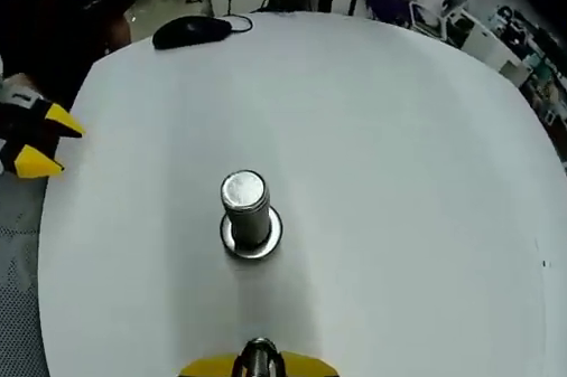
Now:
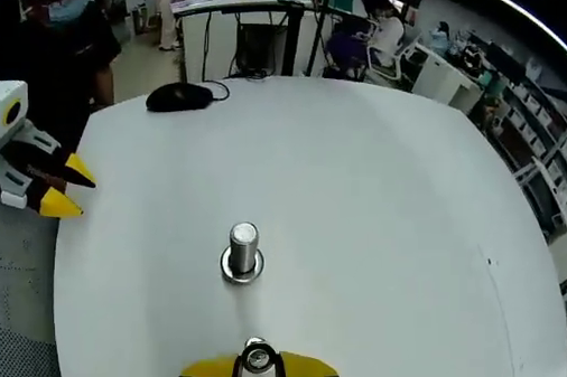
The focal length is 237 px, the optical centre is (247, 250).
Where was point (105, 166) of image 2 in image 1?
[101, 113]
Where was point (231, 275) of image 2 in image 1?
[234, 249]
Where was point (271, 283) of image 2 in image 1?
[293, 260]
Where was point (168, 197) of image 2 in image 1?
[167, 141]
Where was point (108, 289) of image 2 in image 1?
[91, 257]
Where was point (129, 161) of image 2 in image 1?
[127, 104]
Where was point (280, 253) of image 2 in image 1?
[308, 218]
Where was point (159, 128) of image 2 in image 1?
[166, 66]
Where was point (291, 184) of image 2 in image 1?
[328, 126]
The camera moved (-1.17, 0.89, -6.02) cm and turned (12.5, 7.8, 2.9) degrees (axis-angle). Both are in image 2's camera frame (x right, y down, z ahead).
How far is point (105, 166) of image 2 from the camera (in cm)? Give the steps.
Match in image 1: (101, 113)
Lens distortion: too large to triangulate
Estimated depth ~ 27.0 cm
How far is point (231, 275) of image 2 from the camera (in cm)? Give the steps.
Match in image 1: (234, 249)
Lens distortion: small
With the camera's turn undone = (234, 249) rotated by (-12.5, -7.8, -2.9) degrees = (202, 304)
Parallax in x = 202 - 231 = -29 px
Pixels from centre = 202 - 247 = -45 px
Depth = (focal length * move right - pixels from centre * move ahead) / parallax = (237 * (-1.17) - (-45) * (-6.02)) / (-29) = (-277.29 - 270.9) / (-29) = -548.19 / (-29) = 18.9 cm
